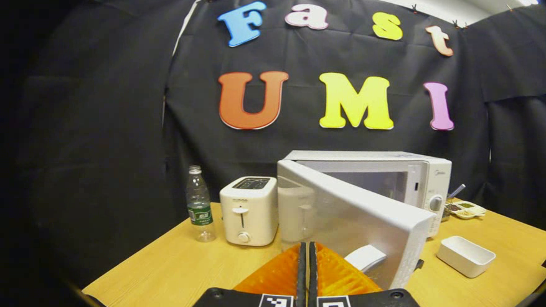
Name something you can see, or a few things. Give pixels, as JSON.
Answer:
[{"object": "worktop", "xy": [169, 278]}, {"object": "microwave", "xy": [368, 190]}]

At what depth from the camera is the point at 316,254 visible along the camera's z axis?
0.120 m

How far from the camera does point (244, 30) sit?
31.59 inches

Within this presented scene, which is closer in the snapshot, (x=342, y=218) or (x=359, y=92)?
(x=342, y=218)

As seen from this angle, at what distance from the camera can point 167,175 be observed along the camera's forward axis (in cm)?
78.6

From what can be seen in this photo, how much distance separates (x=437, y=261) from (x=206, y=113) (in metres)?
0.949

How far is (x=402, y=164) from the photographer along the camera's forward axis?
35.2 centimetres

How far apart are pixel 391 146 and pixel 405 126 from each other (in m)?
0.126

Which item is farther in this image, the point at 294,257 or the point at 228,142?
the point at 228,142

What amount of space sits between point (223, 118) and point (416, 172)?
2.388 ft

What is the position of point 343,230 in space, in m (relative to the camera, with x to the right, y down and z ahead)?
(0.058, 0.076, 0.153)

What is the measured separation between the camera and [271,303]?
62 mm

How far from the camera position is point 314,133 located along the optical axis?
80.1 centimetres

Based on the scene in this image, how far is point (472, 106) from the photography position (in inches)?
24.21

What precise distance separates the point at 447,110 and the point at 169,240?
1.241 metres

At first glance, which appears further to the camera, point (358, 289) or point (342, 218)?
point (342, 218)

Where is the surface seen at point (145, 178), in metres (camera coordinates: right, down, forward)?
(-0.530, 0.109, 0.690)

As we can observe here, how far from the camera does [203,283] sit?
0.278 metres
